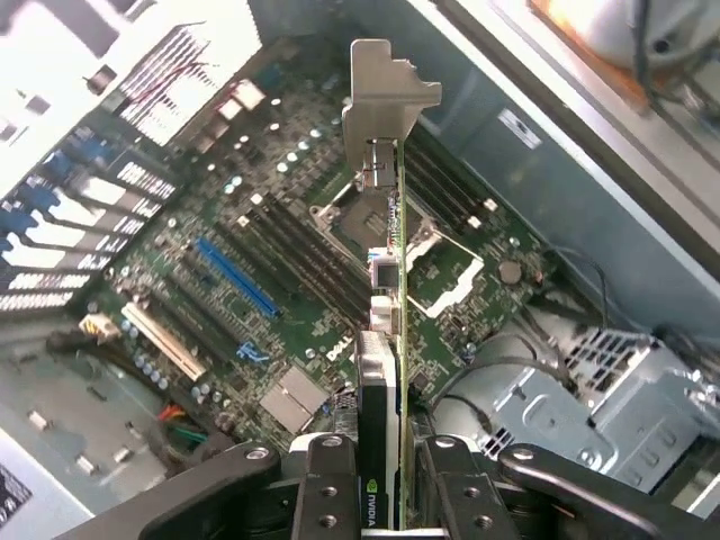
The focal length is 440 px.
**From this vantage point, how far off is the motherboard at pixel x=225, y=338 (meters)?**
approximately 0.382 meters

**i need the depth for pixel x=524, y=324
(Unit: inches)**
approximately 15.9 inches

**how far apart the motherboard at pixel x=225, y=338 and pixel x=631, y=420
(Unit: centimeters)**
approximately 32.0 centimeters

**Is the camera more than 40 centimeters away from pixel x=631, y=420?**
no

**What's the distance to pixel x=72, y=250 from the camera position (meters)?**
approximately 0.317 meters

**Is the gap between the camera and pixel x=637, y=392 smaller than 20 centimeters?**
no

